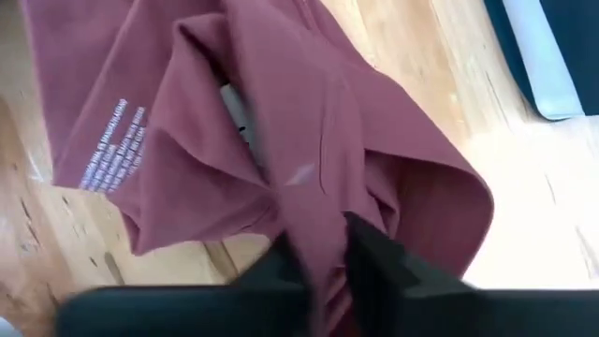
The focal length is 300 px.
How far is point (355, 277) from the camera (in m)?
0.087
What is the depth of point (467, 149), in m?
0.174
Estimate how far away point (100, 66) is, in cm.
9.5
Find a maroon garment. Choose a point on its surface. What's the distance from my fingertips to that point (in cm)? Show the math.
Where the fingertips would meet: pixel (331, 223), depth ≈ 10.9 cm
Maroon garment: pixel (138, 59), depth ≈ 9.5 cm
Forward = object depth − fingertip depth = 9.5 − 10.9 = -1.4 cm
Right of the fingertips ≈ -6.2 cm
Down from the fingertips ≈ -5.4 cm
Total distance = √(forward² + right² + down²) = √((-1.4)² + (-6.2)² + (-5.4)²) = 8.3 cm
